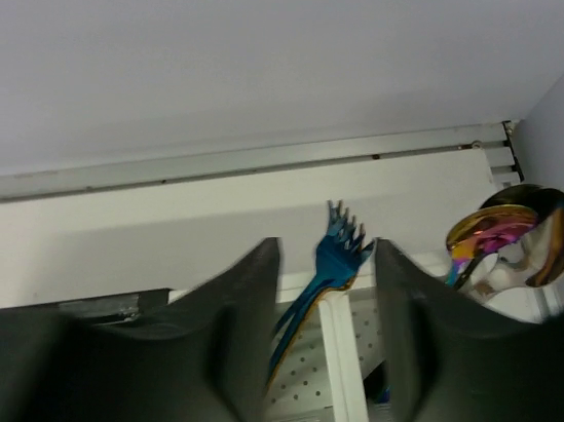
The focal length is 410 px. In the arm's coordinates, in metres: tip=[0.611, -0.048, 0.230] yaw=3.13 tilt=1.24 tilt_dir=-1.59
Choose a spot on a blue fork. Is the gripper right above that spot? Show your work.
Blue fork: at (339, 252)
Where the gripper would land: (322, 281)
Gap right in the image: about 0.009 m
Gap up in the image: about 0.011 m
Image right, in the arm's axes = (cos(yaw), sin(yaw)) = (cos(3.13), sin(3.13)) = (-1.000, 0.012)
Image up, in the arm's axes = (-sin(yaw), cos(yaw)) = (-0.012, -1.000)
Move = gap right * image right + gap up * image up = 0.009 * (-1.000, 0.012) + 0.011 * (-0.012, -1.000) = (-0.009, -0.011) m
Goal = tip + move = (0.611, -0.048) + (-0.009, -0.011) = (0.602, -0.059) m
Length of the move = sqrt((-0.009)^2 + (-0.011)^2) = 0.014 m
Lined up (within 0.02 m)? 0.014 < 0.02, so yes
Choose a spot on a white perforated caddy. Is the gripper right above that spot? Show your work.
White perforated caddy: at (303, 388)
Where the gripper would land: (322, 281)
Gap right in the image: about -0.011 m
Gap up in the image: about -0.061 m
Image right, in the arm's axes = (cos(yaw), sin(yaw)) = (cos(3.13), sin(3.13)) = (-1.000, 0.012)
Image up, in the arm's axes = (-sin(yaw), cos(yaw)) = (-0.012, -1.000)
Move = gap right * image right + gap up * image up = -0.011 * (-1.000, 0.012) + (-0.061) * (-0.012, -1.000) = (0.012, 0.061) m
Goal = tip + move = (0.611, -0.048) + (0.012, 0.061) = (0.623, 0.013) m
Length of the move = sqrt(0.012^2 + 0.061^2) = 0.062 m
Lined up (within 0.02 m)? 0.062 >= 0.02, so no
